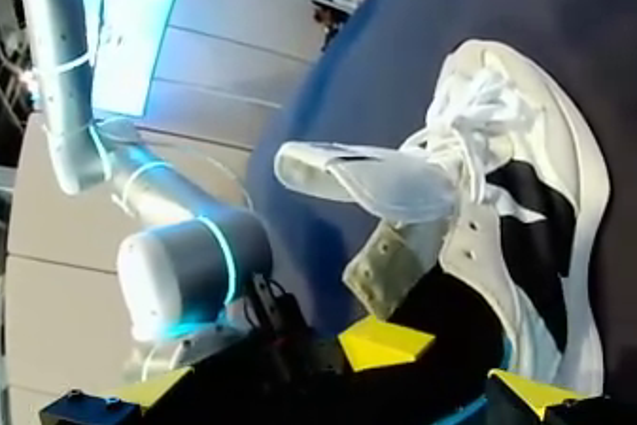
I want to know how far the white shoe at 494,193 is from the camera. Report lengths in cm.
18.0
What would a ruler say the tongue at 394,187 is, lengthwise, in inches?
3.2
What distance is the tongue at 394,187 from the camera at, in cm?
15.5
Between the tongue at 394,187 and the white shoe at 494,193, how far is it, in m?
0.058
